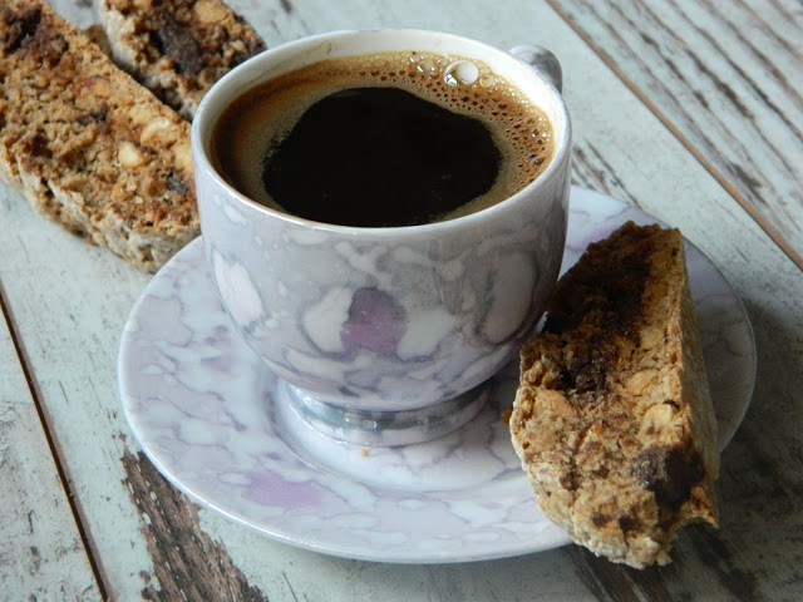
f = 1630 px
**From where the camera stands, is pixel [782, 179] or pixel [310, 504] closer?**
pixel [310, 504]

**What's the distance from my viewpoint to the saucer at [354, 483] in millimeters? Digits only.**
297

**What's the camera depth reading for the white marble cup at [384, 282] in millimeters? Digits only.**
277

**Need depth of the black coffee at [382, 141] from the camera. Answer in millimeters. Digits only.**
309

**Q: distance between the black coffee at [382, 141] and the white marble cup at [384, 282] in millimeters? Digits only.**
42

